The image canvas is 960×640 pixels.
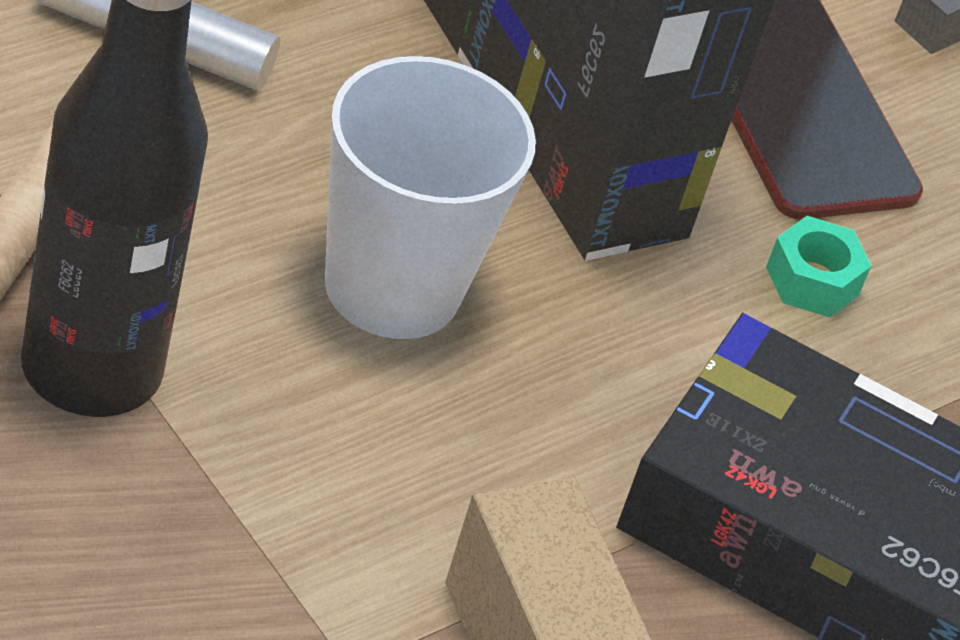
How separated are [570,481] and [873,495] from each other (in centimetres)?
13.2

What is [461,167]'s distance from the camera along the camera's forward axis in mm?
1366

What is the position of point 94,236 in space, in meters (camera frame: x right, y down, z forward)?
(-0.149, -0.032, 1.223)

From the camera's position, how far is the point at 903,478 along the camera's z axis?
1.301 metres

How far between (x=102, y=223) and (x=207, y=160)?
0.656 feet

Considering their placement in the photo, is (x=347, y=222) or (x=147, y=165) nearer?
(x=147, y=165)

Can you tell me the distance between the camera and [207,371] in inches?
52.32

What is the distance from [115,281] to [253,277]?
5.42 inches

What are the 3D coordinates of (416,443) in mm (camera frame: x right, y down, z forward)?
(-27, 52, 1325)

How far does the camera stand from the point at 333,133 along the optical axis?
4.268 ft

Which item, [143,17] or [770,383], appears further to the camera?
[770,383]

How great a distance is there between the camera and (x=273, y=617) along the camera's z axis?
125.1 centimetres

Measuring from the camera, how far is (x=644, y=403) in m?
1.366

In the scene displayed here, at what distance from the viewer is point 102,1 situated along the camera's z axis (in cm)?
143.7

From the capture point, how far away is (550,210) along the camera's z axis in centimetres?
143.4

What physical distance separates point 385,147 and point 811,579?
10.43 inches

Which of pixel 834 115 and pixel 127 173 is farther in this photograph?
pixel 834 115
